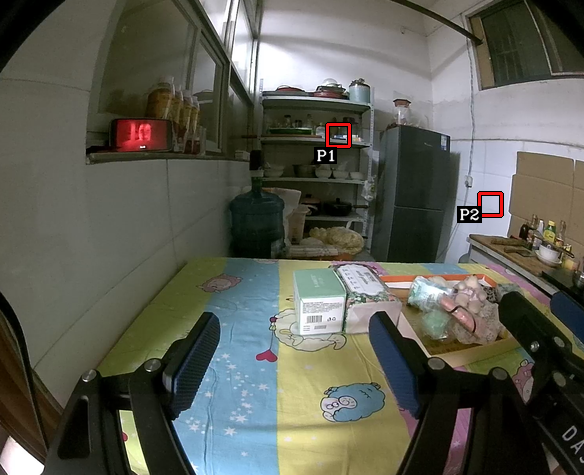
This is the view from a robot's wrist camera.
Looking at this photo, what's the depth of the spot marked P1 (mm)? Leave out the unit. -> 2133
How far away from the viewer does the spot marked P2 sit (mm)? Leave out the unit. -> 1499
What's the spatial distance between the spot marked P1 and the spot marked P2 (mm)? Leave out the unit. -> 1527
